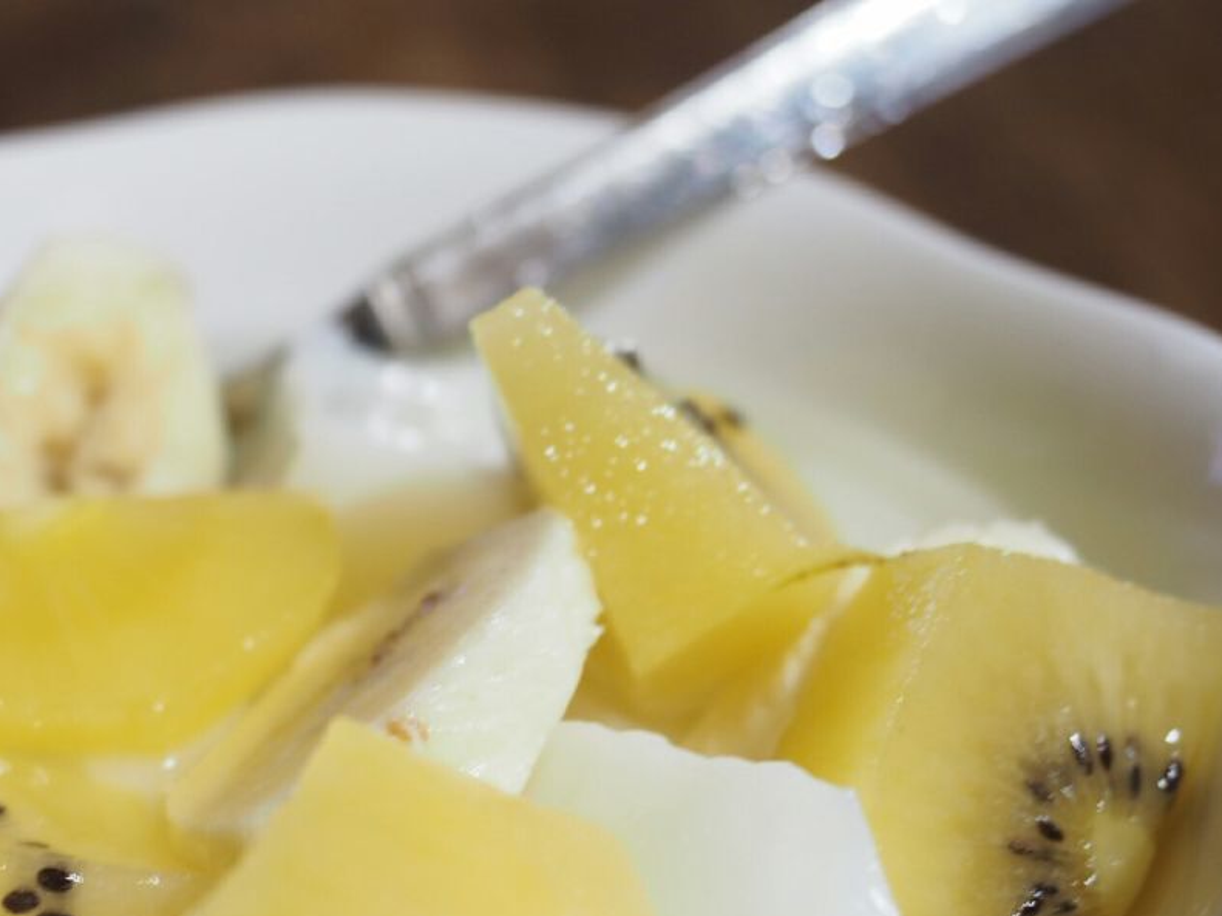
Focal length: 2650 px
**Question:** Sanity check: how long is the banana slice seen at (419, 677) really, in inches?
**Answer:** 1.1 in.

